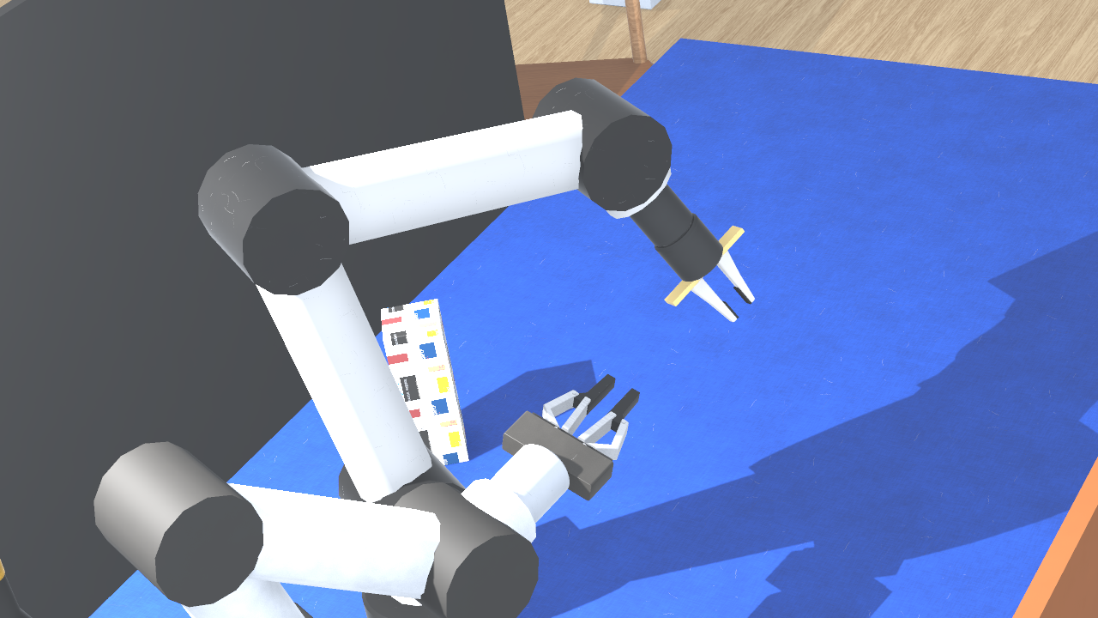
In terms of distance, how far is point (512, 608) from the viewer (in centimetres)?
188.8

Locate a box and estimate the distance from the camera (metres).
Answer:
[425,376], 2.343 metres

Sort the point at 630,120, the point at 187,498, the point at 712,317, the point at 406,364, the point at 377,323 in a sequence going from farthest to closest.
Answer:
1. the point at 377,323
2. the point at 712,317
3. the point at 406,364
4. the point at 630,120
5. the point at 187,498

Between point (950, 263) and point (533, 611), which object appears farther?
point (950, 263)

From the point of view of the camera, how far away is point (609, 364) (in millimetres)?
2538

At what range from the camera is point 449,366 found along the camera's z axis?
233.9 cm

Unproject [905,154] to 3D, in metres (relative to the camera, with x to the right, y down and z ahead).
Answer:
(0.496, -0.215, 2.867)

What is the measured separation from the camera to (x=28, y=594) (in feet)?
8.763

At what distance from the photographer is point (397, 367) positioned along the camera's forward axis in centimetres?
233.2

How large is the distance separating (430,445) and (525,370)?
210mm

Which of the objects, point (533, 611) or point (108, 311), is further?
point (108, 311)

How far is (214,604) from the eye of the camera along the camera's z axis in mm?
1800

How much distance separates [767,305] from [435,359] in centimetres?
48.7

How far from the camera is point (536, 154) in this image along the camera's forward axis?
2040 mm

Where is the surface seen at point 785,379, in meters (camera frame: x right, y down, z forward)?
(0.282, 0.084, 2.456)

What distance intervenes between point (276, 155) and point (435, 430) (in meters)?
0.558

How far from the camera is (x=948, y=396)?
2382 millimetres

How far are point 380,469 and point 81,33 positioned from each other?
0.849m
